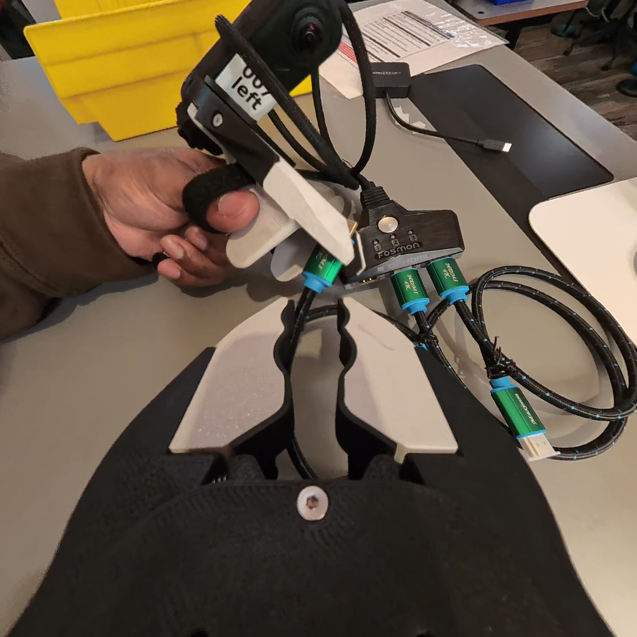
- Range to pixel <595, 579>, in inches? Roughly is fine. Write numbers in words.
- Six inches.
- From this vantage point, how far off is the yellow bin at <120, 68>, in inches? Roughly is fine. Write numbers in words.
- Ten inches.
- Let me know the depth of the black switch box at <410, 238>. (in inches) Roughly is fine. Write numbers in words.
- Seven inches.
